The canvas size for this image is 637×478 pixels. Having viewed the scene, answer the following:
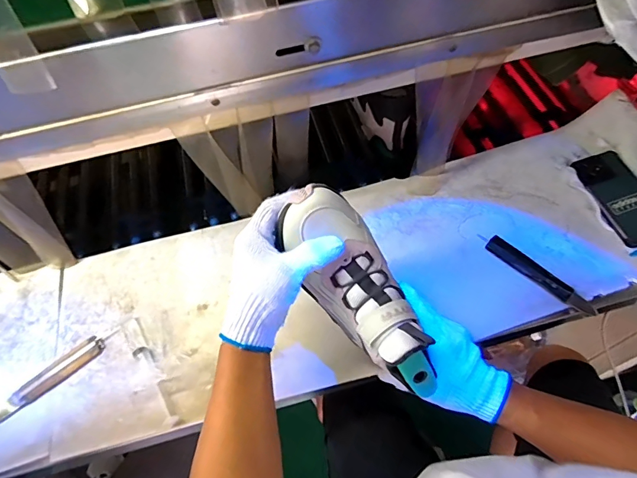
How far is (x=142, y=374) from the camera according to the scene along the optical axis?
1.857ft

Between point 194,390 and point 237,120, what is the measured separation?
0.361 meters

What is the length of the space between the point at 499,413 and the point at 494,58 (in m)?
0.452

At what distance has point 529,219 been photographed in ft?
2.124

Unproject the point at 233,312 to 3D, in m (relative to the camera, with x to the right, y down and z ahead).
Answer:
(-0.082, 0.072, 0.409)

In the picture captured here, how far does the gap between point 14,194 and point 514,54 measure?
69.2cm

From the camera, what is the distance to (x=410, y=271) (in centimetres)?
63.3

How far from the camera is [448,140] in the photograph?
0.659 meters

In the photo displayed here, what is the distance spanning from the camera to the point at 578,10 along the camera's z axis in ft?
1.706

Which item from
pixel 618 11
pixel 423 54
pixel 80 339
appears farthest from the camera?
pixel 80 339

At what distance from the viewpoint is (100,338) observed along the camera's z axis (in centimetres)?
61.0

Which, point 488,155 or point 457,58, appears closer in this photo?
point 457,58

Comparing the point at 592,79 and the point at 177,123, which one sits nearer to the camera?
the point at 177,123

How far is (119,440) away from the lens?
537mm

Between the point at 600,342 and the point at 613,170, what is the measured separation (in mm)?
415

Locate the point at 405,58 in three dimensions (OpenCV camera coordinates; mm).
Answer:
(111, -229, 528)

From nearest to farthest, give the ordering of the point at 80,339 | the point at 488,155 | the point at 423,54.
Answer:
the point at 423,54 < the point at 80,339 < the point at 488,155

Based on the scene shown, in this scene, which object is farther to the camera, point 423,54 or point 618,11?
point 423,54

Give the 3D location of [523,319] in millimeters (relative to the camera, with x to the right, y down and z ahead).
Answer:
(287, 113, 575)

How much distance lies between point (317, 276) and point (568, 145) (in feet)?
1.757

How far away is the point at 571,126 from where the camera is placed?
0.718 metres

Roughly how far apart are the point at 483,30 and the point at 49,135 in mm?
548

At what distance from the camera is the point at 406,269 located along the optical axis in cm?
63.5
